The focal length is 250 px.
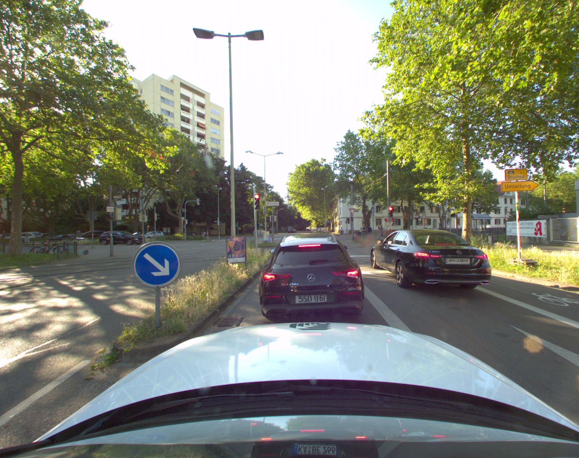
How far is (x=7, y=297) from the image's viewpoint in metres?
6.94

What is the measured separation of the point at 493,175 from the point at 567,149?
137ft

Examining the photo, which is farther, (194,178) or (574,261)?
(194,178)

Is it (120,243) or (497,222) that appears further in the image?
(497,222)

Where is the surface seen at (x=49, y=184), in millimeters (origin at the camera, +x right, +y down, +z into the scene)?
(-17881, -3316, 20005)

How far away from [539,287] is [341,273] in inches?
234

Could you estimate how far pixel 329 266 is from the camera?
3.69 m

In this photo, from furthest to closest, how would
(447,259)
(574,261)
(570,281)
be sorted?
(574,261) > (570,281) > (447,259)

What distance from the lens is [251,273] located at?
8.17 metres

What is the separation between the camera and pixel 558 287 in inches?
230

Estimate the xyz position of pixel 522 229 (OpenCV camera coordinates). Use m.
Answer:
(19.41, 0.07, 19.41)

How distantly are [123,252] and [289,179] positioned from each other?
162 ft

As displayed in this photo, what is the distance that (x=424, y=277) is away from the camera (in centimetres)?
517

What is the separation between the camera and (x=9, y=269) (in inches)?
477

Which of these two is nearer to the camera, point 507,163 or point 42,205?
point 507,163

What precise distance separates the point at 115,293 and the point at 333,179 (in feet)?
149

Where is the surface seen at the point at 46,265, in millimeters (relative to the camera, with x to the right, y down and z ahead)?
(-12238, 1808, 13591)

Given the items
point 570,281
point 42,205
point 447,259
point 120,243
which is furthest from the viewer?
point 42,205

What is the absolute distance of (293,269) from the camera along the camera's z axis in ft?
12.5

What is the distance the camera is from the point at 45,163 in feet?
56.2

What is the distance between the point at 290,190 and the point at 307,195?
19.0ft

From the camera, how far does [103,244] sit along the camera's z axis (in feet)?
91.5

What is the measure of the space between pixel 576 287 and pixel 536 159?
13.5 metres
